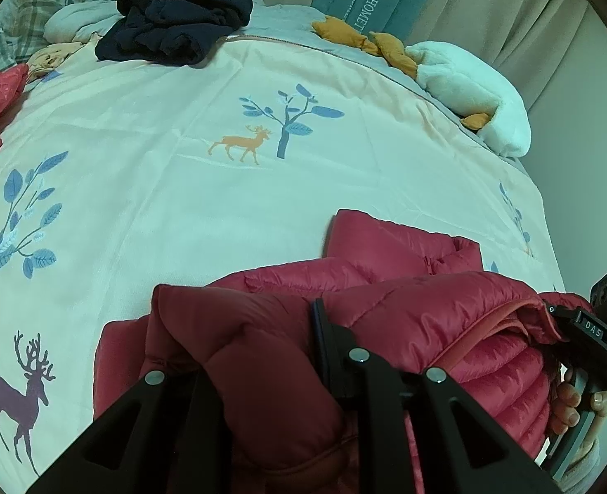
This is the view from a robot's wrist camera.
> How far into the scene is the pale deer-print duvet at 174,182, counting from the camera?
20.5 centimetres, roughly.
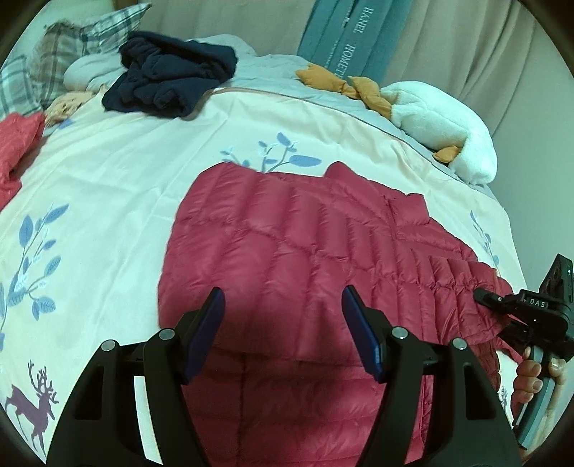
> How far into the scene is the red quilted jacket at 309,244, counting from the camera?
19.0 centimetres, roughly.
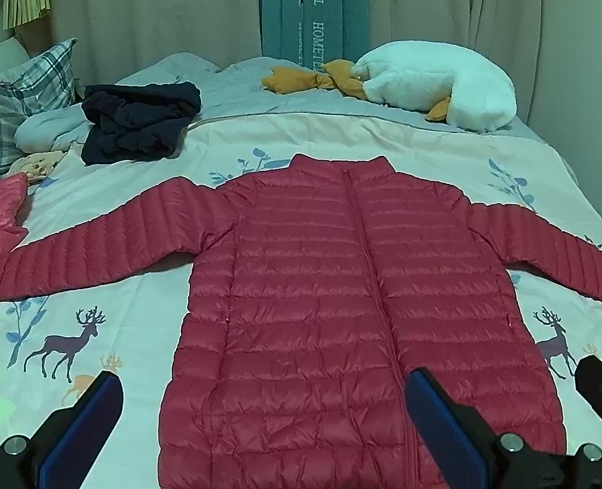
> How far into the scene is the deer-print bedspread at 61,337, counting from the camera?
32.1 centimetres, roughly.
